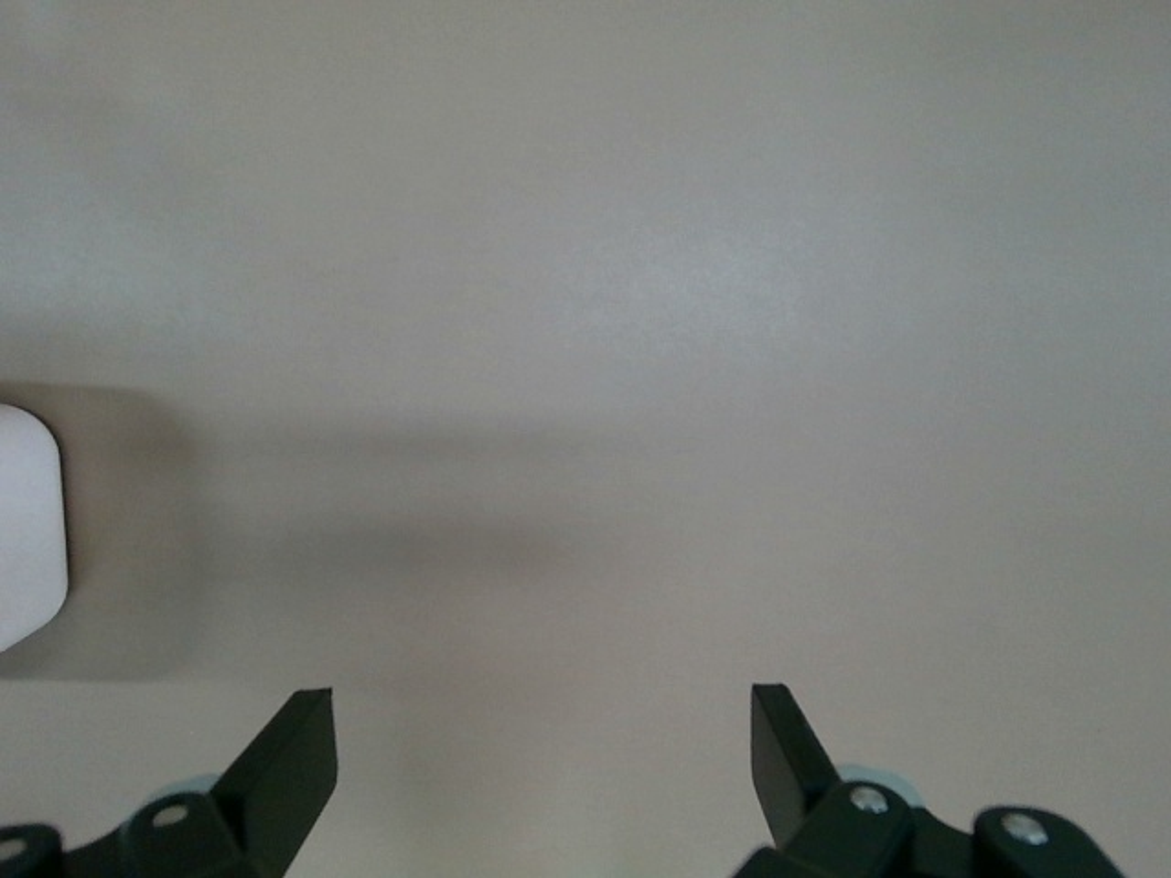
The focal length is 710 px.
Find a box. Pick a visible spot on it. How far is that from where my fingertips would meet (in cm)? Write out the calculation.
Where the fingertips would meet: at (543, 699), depth ≈ 16.4 cm
Box: at (28, 522), depth ≈ 54.1 cm
Ahead = object depth - fingertip depth = 54.1 - 16.4 = 37.7 cm
Right of the fingertips ≈ -42.3 cm
Down from the fingertips ≈ 0.2 cm
Distance = √(ahead² + right² + down²) = √(37.7² + (-42.3)² + 0.2²) = 56.7 cm
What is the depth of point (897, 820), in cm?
10.0
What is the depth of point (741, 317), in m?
0.58
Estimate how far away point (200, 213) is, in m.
0.57
